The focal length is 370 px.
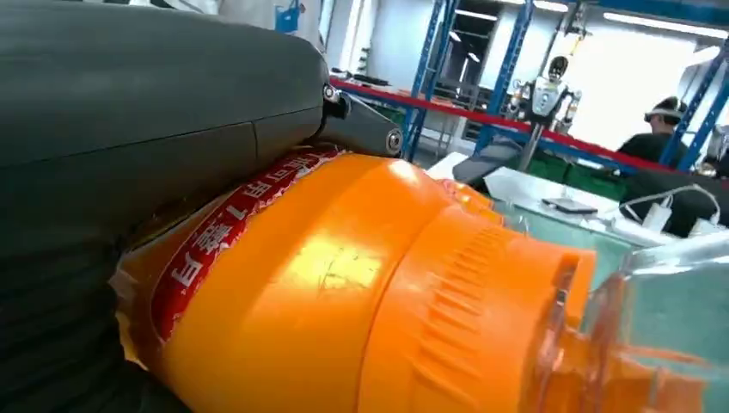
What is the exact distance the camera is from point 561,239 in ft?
2.143
